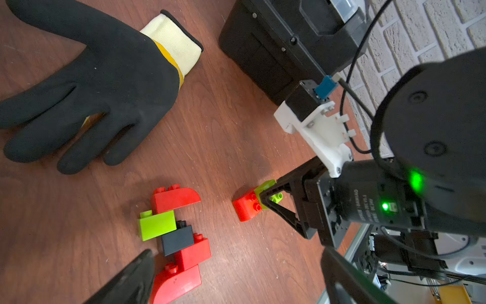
Is the black work glove located at 105,78 found on the right side of the jaws from the camera's view? True or false? Answer: False.
How much does the wrist need to advance for the fingertips to be even with the black work glove located at 105,78? Answer: 14.4 cm.
